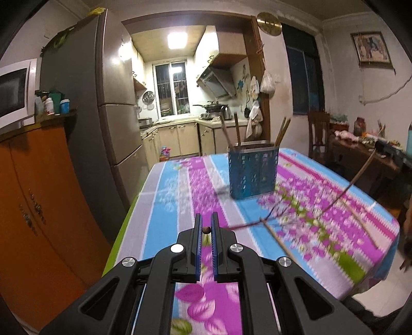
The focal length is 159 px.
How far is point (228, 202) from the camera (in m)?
0.44
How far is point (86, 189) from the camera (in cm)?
81.5
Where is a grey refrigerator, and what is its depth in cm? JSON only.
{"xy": [113, 123], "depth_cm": 76.7}
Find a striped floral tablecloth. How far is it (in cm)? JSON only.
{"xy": [180, 196], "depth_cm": 49.4}
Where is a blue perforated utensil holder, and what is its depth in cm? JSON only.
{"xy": [252, 172], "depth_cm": 41.1}
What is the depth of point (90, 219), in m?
0.78
